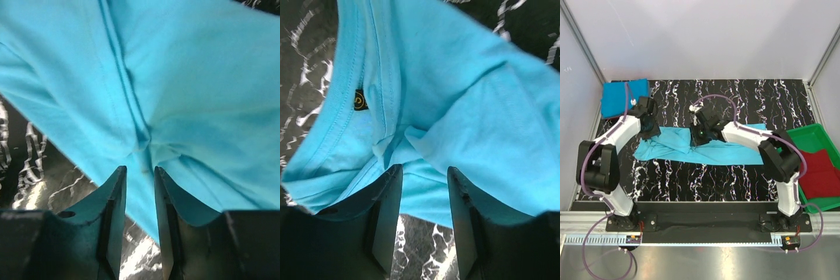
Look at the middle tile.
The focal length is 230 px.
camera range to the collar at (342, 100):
17.5 centimetres
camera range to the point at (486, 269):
6.5 centimetres
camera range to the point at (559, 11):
16.1 centimetres
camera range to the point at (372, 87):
15.6 centimetres
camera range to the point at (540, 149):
18.1 centimetres
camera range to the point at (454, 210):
12.1 centimetres
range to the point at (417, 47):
15.6 centimetres
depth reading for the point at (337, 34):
16.0 centimetres
